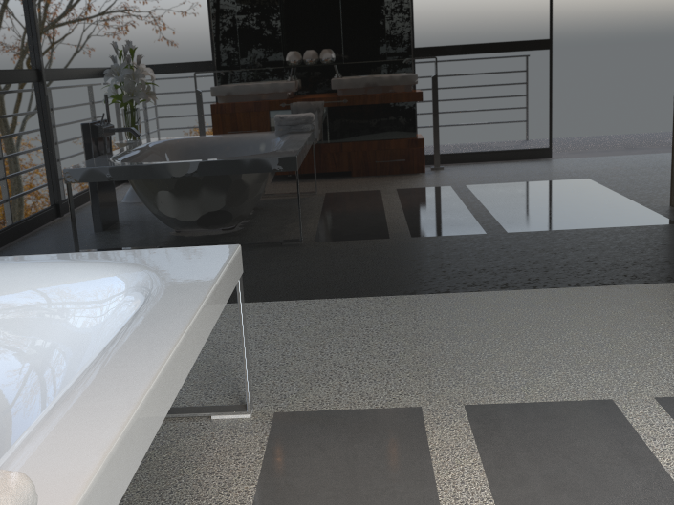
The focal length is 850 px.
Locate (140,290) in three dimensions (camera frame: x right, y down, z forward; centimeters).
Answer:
(-48, 9, 204)

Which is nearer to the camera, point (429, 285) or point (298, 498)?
point (298, 498)

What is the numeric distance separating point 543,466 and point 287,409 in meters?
0.78

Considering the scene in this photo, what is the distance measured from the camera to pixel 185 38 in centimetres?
344

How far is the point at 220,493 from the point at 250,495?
78mm

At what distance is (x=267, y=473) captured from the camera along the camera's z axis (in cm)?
211

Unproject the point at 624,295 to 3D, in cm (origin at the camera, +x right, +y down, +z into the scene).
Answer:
(117, 18, 347)

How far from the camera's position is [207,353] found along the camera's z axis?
3041 millimetres

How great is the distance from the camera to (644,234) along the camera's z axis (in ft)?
11.7

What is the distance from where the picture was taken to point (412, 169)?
354 cm

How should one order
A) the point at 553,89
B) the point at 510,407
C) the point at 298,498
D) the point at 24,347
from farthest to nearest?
1. the point at 553,89
2. the point at 510,407
3. the point at 24,347
4. the point at 298,498

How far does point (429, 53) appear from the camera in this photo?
343 centimetres

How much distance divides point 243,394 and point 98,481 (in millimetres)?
1573

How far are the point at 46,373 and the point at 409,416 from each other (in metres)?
1.01

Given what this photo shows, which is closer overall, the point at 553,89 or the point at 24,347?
the point at 24,347

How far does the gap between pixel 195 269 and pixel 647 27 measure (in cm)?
223

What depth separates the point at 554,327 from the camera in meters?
3.12

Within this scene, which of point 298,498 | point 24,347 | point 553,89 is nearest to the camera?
point 298,498

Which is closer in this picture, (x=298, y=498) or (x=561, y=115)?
(x=298, y=498)

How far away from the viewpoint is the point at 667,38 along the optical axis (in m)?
3.40

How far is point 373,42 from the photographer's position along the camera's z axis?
3.43 meters

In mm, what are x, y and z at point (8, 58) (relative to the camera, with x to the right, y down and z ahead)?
(-1353, -798, 3473)

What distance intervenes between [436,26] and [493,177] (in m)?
0.65
